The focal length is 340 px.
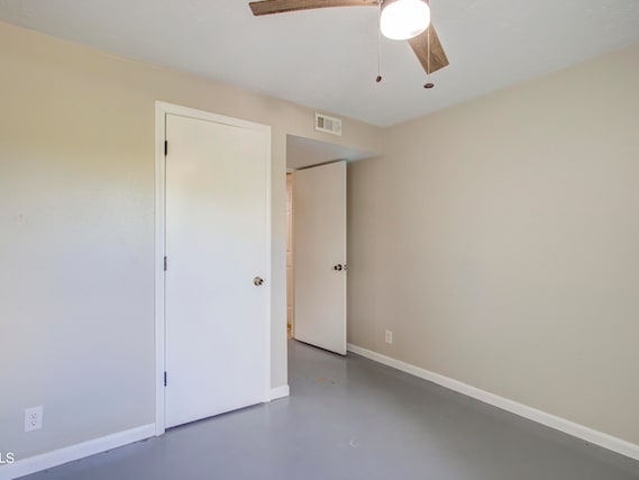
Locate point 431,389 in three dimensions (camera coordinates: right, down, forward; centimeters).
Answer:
(94, 125, 289)

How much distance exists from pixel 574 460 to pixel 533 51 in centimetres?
236

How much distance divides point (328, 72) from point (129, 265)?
1.78 meters

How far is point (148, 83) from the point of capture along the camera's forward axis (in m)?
2.17

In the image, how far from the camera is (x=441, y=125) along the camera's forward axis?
9.77ft

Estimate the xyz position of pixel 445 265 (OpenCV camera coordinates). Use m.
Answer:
(1.07, 0.22, 2.96)

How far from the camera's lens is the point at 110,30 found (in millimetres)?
1826

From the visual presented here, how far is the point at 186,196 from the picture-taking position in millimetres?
2315

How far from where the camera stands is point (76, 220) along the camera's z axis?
6.36 feet

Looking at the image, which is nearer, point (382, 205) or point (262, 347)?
point (262, 347)

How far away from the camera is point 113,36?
1.88 meters

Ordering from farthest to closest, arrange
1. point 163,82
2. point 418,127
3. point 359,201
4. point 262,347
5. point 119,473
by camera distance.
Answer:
point 359,201 → point 418,127 → point 262,347 → point 163,82 → point 119,473

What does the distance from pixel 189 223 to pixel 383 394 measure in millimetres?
2003

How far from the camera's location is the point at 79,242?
6.37ft

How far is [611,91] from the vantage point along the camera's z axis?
208cm

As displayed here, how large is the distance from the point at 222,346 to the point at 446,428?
5.29 feet

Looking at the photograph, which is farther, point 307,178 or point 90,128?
point 307,178

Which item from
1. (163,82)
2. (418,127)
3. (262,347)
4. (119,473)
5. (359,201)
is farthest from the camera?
(359,201)

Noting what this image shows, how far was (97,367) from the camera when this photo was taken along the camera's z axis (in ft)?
6.50

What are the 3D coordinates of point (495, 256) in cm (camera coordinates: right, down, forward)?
(133, 13, 262)

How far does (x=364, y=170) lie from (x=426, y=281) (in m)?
1.37

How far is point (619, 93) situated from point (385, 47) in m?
1.41

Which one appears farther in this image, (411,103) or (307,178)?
(307,178)
